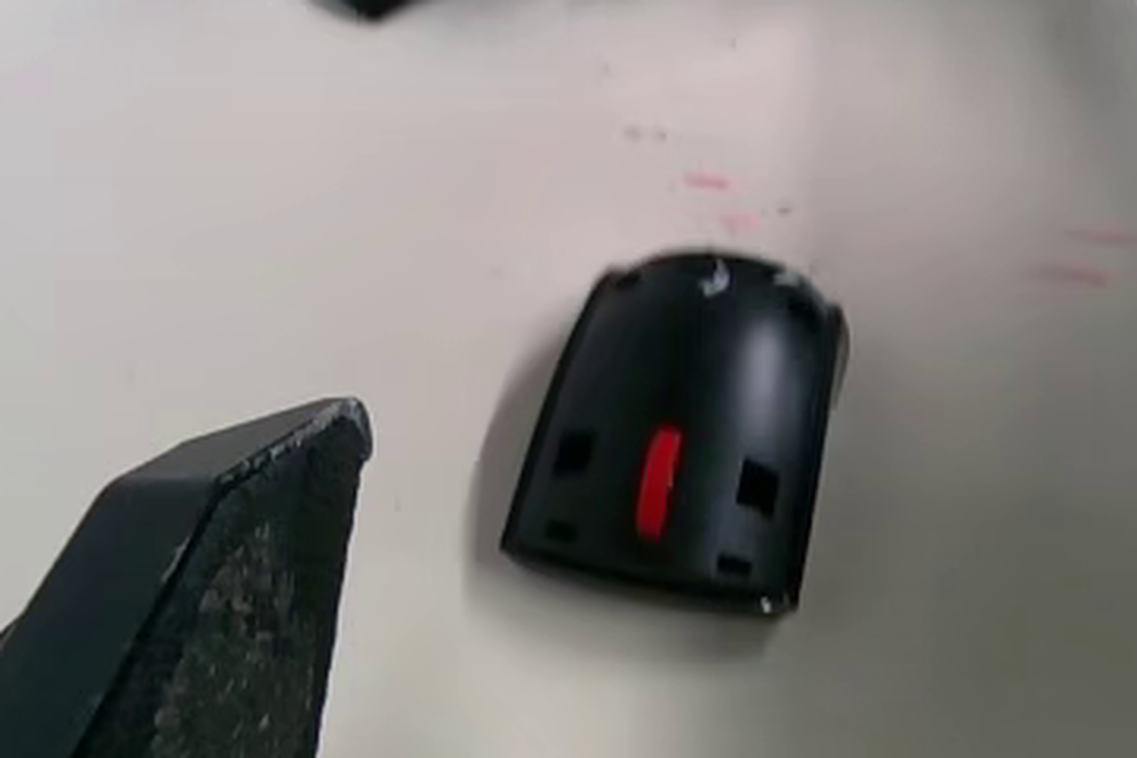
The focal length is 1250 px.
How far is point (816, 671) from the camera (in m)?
0.228
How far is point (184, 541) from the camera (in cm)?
6.9
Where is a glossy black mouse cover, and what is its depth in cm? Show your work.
Position in the image: (671, 475)
Edges: (552, 394), (821, 449)
Apparent size = sqrt((821 - 552)**2 + (449 - 394)**2) = 275 px
True size ~ 5.4 cm
Distance from the camera = focal length * true size / apparent size = 1250 * 5.4 / 275 = 24.5 cm
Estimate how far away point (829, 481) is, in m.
0.266
